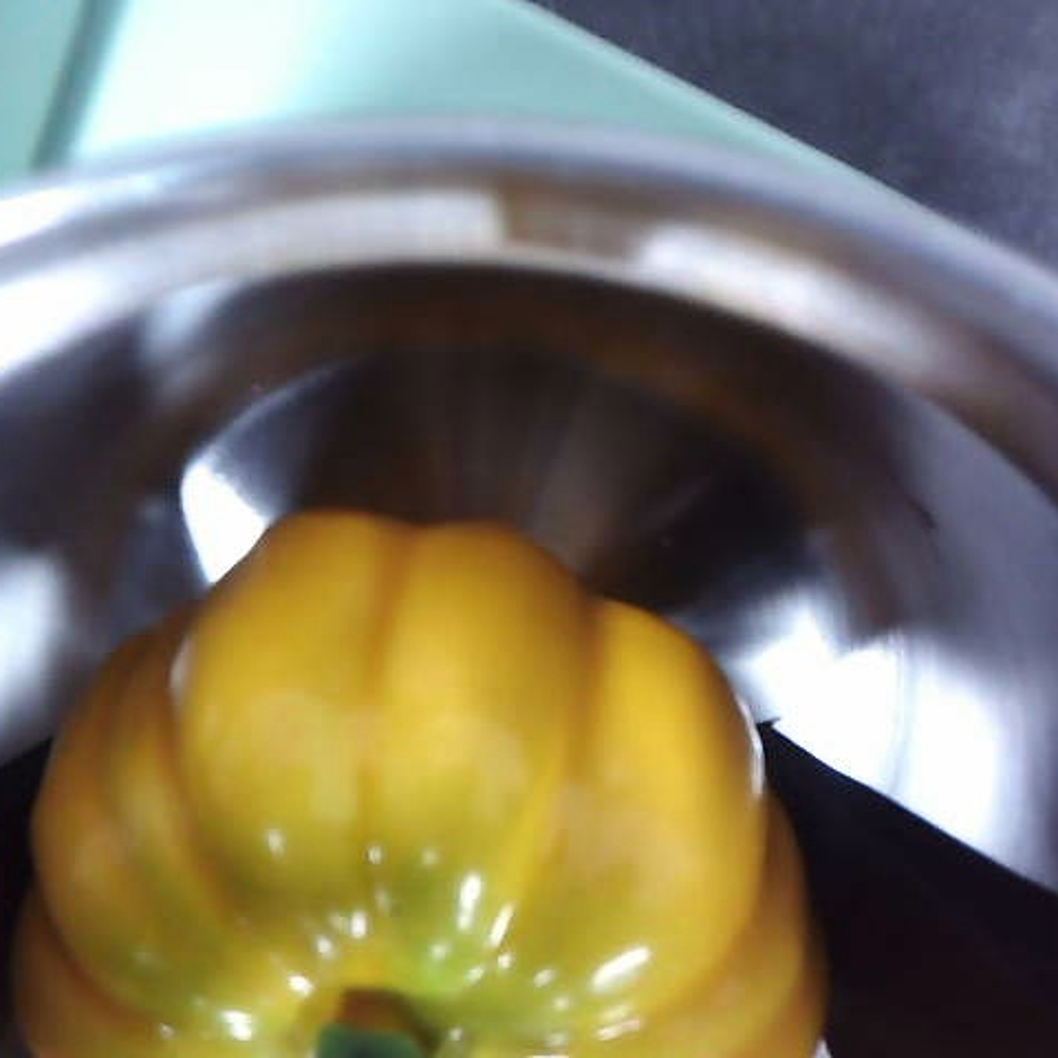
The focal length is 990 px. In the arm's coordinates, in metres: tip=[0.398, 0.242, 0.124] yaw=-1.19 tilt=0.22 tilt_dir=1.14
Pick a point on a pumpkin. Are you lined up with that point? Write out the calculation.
Pumpkin: pixel (415, 816)
Spot straight below the gripper: (418, 764)
Error right in the picture ≈ 0.007 m
Error up in the picture ≈ 0.019 m (as if seen from straight overhead; perspective puts the point's pixel below the landing spot)
Picture right, in the arm's axes = (cos(yaw), sin(yaw)) = (cos(-1.19), sin(-1.19)) = (0.372, -0.928)
Picture up, in the arm's axes = (-sin(yaw), cos(yaw)) = (0.928, 0.372)
Move = error right * picture right + error up * picture up = 0.007 * (0.372, -0.928) + 0.019 * (0.928, 0.372) = (0.020, 0.001) m
Goal = tip + move = (0.398, 0.242) + (0.020, 0.001) = (0.418, 0.243) m
Length of the move = sqrt(0.020^2 + 0.001^2) = 0.02002 m
Lined up (within 0.02 m)? 0.02002 >= 0.02, so no
